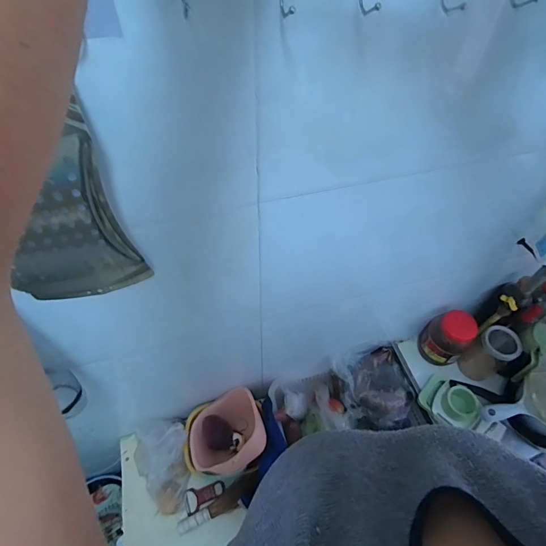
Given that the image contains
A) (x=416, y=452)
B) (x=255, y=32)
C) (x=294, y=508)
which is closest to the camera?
(x=294, y=508)

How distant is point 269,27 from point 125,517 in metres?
1.018

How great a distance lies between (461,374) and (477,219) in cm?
42.7

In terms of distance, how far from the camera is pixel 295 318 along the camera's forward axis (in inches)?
36.27

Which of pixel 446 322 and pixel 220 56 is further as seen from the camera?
pixel 446 322

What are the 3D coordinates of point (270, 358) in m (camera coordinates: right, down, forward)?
(-0.006, 0.215, 0.899)

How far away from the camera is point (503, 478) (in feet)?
0.753

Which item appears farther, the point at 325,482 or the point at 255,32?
the point at 255,32

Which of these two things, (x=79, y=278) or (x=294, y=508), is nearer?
(x=294, y=508)

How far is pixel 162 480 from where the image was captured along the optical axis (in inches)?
32.30

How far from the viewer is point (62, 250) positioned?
1.226 feet

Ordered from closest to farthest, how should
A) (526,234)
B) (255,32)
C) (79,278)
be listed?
(255,32)
(79,278)
(526,234)

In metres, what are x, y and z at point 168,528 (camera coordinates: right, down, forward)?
(-0.240, 0.586, 0.824)

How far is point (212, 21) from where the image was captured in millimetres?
281

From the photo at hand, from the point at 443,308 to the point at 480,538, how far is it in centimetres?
80.8

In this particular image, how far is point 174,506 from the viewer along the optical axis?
84.0cm

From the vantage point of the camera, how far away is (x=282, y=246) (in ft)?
2.815

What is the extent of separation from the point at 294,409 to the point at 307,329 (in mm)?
197

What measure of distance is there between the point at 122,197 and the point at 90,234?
53mm

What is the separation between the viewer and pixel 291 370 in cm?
92.3

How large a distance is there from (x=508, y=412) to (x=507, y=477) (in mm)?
699

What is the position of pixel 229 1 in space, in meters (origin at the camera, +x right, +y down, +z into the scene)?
(-0.033, -0.208, 0.275)

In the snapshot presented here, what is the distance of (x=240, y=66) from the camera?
31.4 cm
